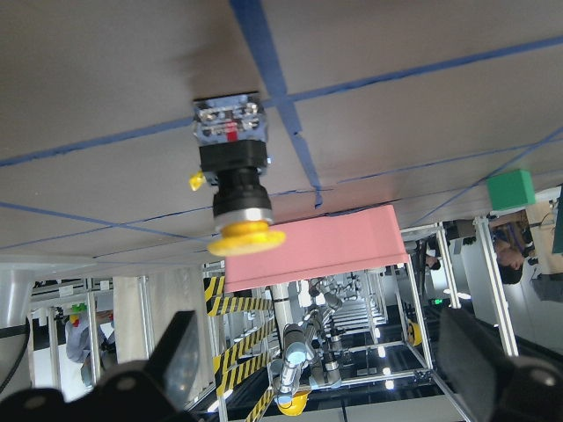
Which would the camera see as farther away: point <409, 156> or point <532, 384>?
Point <409, 156>
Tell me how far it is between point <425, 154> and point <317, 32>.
0.280 metres
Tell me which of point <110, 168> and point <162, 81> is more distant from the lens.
Point <110, 168>
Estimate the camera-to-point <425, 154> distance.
0.394 metres
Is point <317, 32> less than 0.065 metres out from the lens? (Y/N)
N
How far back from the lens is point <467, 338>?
0.122 metres
